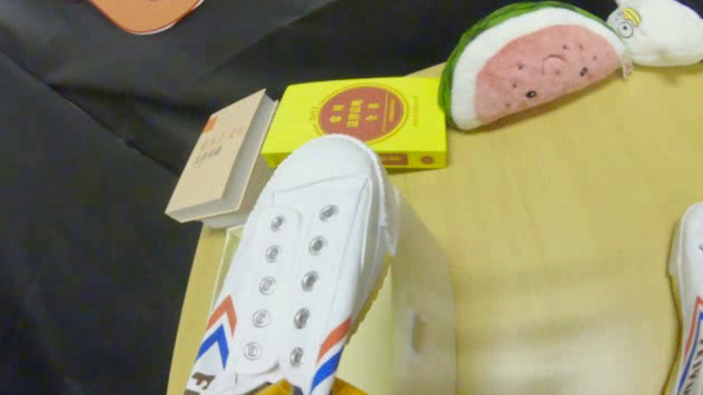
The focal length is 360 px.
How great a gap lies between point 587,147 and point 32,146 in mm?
1152

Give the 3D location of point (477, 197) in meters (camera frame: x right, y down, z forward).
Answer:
(0.159, -0.002, 0.432)

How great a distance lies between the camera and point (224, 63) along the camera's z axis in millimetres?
681

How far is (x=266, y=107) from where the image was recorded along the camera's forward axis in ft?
1.963

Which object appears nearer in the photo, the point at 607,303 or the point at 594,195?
the point at 607,303

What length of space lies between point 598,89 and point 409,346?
0.498 metres

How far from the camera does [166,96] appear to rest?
0.738 meters

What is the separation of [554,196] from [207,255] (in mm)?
610

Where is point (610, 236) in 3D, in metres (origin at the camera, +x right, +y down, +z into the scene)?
(0.279, 0.041, 0.307)

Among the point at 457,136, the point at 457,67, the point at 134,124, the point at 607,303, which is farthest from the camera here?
the point at 134,124

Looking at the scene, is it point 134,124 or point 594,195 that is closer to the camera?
point 594,195

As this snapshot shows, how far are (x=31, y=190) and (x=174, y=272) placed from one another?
0.505 m

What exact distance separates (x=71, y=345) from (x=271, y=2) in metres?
1.071

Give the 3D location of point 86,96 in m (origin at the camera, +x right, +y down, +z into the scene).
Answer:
(-0.678, -0.322, 0.707)

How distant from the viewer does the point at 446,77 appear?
0.466 metres

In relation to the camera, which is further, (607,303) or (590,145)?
(590,145)

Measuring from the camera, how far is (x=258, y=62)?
68.4 cm

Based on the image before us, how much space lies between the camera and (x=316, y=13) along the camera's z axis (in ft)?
1.945

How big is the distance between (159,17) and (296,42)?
30.6cm

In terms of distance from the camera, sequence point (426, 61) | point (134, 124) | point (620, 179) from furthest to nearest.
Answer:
point (134, 124), point (426, 61), point (620, 179)

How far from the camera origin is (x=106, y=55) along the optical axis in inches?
24.77

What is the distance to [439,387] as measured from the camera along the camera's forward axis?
0.256 metres

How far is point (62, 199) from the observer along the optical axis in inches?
27.80
